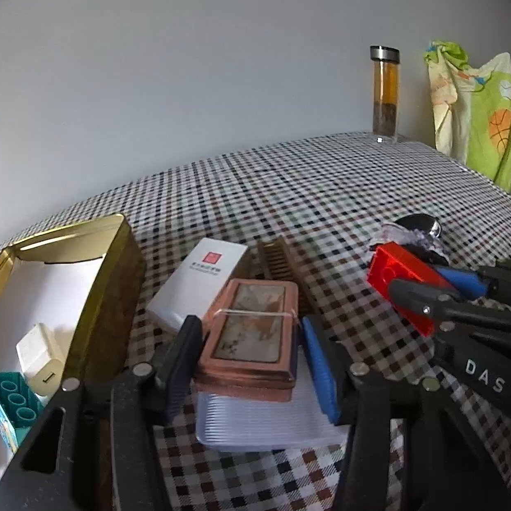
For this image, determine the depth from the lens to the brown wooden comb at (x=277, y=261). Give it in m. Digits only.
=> 0.184
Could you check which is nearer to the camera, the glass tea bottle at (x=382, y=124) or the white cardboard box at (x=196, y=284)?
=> white cardboard box
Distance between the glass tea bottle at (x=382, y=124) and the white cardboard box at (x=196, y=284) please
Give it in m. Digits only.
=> 0.496
